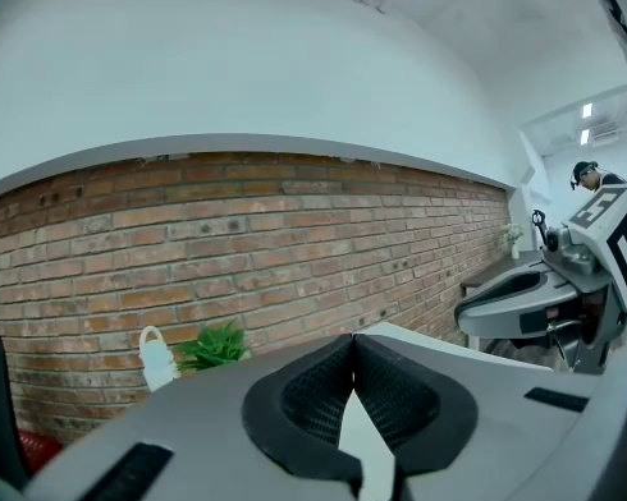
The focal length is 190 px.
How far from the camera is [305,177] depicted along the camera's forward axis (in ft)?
2.303

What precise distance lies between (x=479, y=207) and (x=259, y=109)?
5.536ft

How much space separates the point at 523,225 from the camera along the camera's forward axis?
1.431 m

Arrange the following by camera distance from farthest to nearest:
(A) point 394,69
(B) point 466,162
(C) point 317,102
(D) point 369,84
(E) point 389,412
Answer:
(B) point 466,162 → (A) point 394,69 → (D) point 369,84 → (C) point 317,102 → (E) point 389,412

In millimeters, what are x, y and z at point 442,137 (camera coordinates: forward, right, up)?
(835, 707, 651)

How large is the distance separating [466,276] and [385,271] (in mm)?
751

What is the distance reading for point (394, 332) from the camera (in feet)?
2.106

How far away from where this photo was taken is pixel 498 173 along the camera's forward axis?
3.845 ft

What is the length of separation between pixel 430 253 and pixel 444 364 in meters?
1.038

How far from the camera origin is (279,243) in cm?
65.3

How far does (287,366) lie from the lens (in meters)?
0.072

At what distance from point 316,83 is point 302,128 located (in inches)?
9.19

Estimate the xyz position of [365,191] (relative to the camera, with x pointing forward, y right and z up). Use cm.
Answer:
(79.3, 22.1, 26.1)

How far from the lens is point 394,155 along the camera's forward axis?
2.330 ft

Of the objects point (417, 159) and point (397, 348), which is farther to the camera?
point (417, 159)

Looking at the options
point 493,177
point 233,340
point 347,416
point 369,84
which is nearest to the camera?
point 347,416

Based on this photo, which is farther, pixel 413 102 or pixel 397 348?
pixel 413 102

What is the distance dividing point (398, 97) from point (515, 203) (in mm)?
2125

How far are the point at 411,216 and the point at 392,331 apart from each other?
0.573 m

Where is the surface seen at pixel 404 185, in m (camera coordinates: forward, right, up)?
(0.888, 0.465, 0.337)

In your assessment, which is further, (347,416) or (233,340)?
(233,340)

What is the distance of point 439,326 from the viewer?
909 mm

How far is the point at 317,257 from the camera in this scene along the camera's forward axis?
69.6 cm
